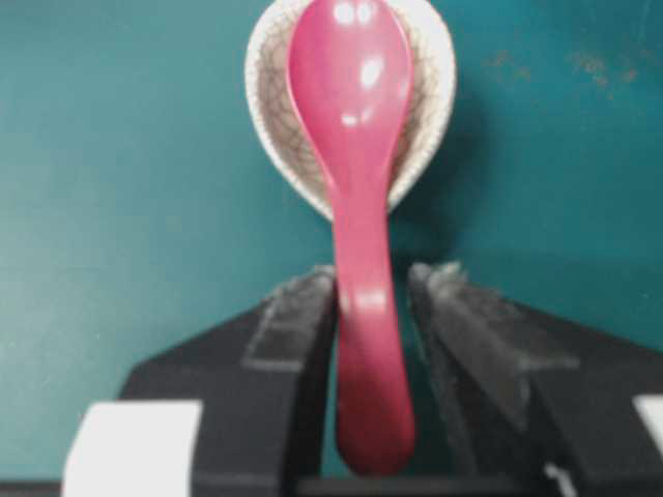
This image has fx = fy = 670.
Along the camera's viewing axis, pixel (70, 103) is 229 mm out.
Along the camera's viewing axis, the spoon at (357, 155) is 191 mm out.
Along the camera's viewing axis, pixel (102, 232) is 207 mm out.
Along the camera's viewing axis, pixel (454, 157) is 216 mm out.
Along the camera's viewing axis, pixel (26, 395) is 185 mm out.
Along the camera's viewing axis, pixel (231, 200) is 211 mm out.
